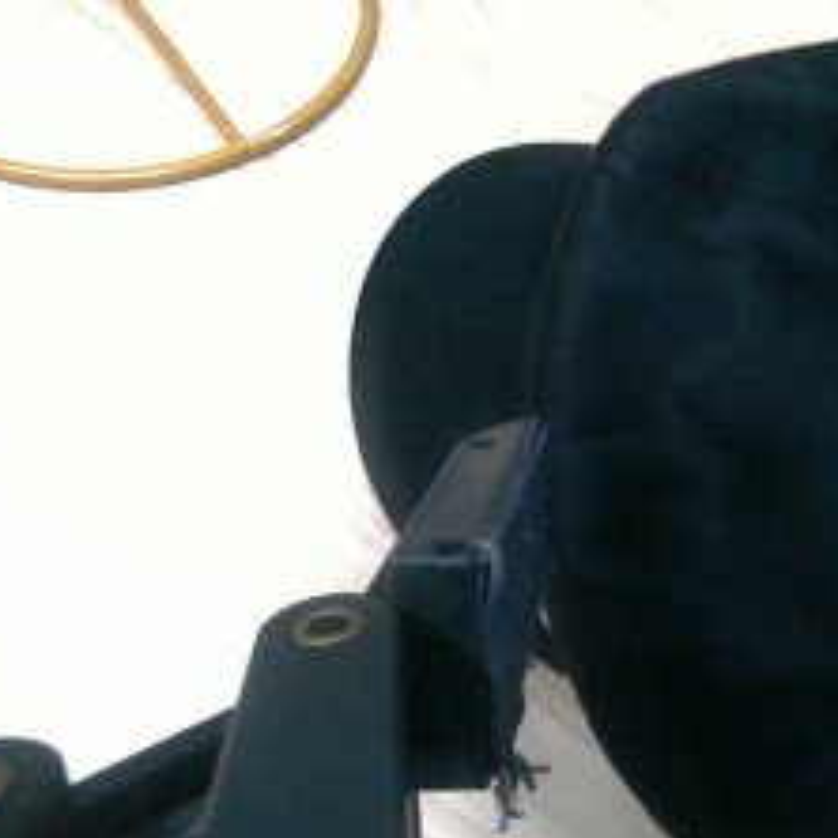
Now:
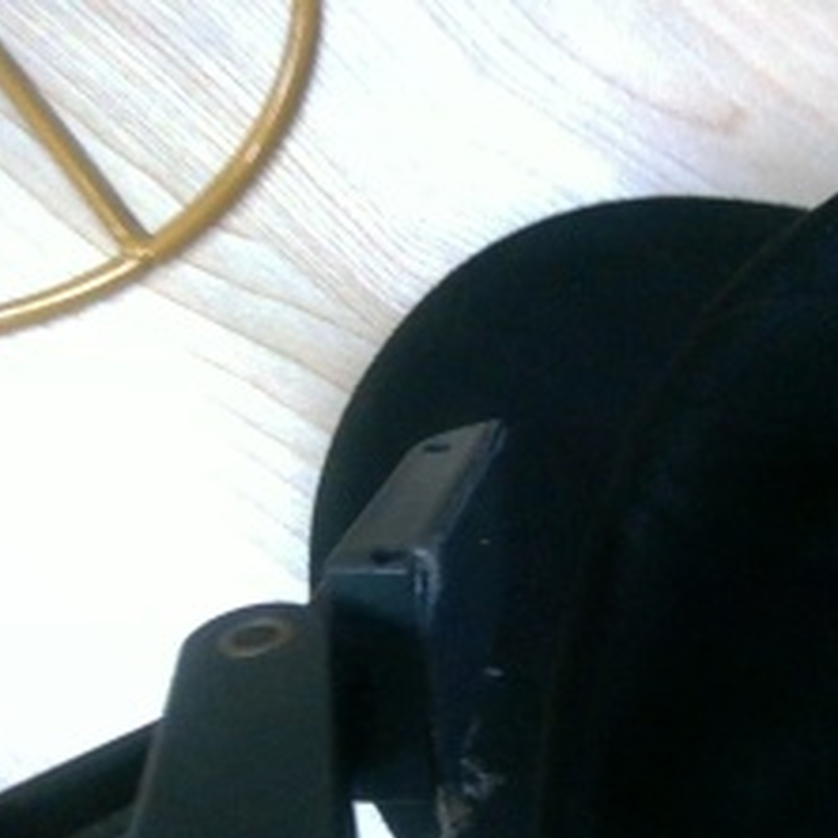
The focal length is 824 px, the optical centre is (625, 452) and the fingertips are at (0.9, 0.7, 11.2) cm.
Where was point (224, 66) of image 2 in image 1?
[314, 43]
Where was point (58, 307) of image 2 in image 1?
[177, 175]
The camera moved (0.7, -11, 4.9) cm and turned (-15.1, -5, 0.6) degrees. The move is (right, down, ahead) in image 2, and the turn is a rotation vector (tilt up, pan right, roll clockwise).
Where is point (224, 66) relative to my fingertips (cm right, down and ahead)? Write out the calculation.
In image 1: (314, 43)
Lens distortion: small
Corrected for the turn = (314, 43) rotated by (15.1, 5, -0.6) degrees = (338, -252)
Shift in y = -252 - 66 = -318 px
Pixels from centre = -252 - 452 = -704 px
Depth = (focal length * move down - pixels from centre * move ahead) / shift = (824 * (-11) - (-704) * 4.9) / (-318) = (-9064 - (-3449.6)) / (-318) = -5614.4 / (-318) = 17.7 cm
Right of the camera = (x - centre x) * depth / focal length = (224 - 625) * 17.7 / 824 = -8.6 cm
Down from the camera = (y - centre y) * depth / focal length = (66 - 452) * 17.7 / 824 = -8.3 cm
Offset = (right, down, depth) - fingertips = (-8.6, -8.3, 17.7) - (0.9, 0.7, 11.2) = (-9.5, -9.0, 6.5) cm
Between the fingers? no
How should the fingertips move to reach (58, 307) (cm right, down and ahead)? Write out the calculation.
In image 1: (177, 175)
Lens distortion: small
Corrected for the turn = (177, 175) rotated by (15.1, 5, -0.6) degrees = (210, -72)
Shift in y = -72 - 307 = -379 px
Pixels from centre = -72 - 452 = -524 px
Depth = (focal length * move down - pixels from centre * move ahead) / shift = (824 * (-11) - (-524) * 4.9) / (-379) = (-9064 - (-2567.6)) / (-379) = -6496.4 / (-379) = 17.1 cm
Right of the camera = (x - centre x) * depth / focal length = (58 - 625) * 17.1 / 824 = -11.8 cm
Down from the camera = (y - centre y) * depth / focal length = (307 - 452) * 17.1 / 824 = -3.0 cm
Offset = (right, down, depth) - fingertips = (-11.8, -3.0, 17.1) - (0.9, 0.7, 11.2) = (-12.7, -3.7, 5.9) cm
Between the fingers? no
